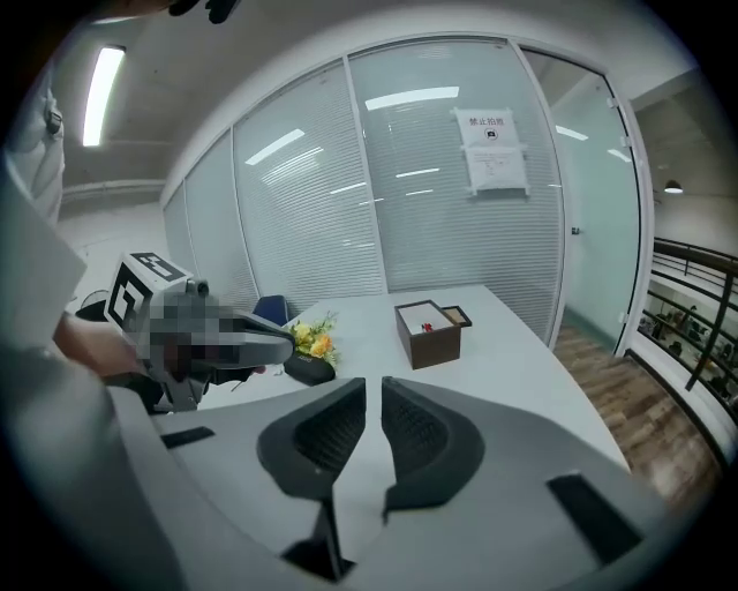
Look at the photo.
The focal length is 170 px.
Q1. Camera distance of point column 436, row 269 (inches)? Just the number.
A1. 37.1

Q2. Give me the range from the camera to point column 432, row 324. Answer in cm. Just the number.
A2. 54.4

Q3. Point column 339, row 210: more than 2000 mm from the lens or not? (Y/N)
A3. N

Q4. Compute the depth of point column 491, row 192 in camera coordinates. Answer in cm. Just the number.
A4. 74.0

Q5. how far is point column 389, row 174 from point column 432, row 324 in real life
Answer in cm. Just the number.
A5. 81.5

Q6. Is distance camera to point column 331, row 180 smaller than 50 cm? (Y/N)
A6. N

